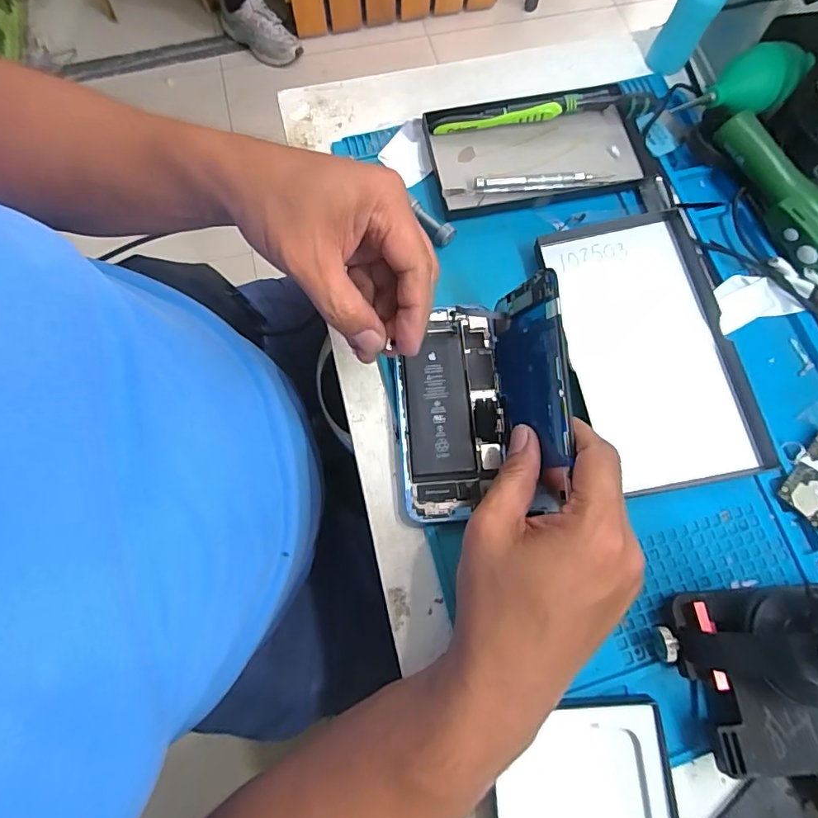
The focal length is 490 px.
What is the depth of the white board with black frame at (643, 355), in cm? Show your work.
Edges: (608, 224), (695, 486)
Real size ≈ 20.1 cm
Size in pixels = √((695 - 608)² + (486 - 224)²) = 276 px
Depth = focal length × real size / size in pixels = 490 × 20.1 / 276 = 35.7 cm
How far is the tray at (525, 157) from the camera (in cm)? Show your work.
Edges: (426, 138), (655, 100)
Real size ≈ 18.9 cm
Size in pixels = √((655 - 426)² + (138 - 100)²) = 232 px
Depth = focal length × real size / size in pixels = 490 × 18.9 / 232 = 39.9 cm
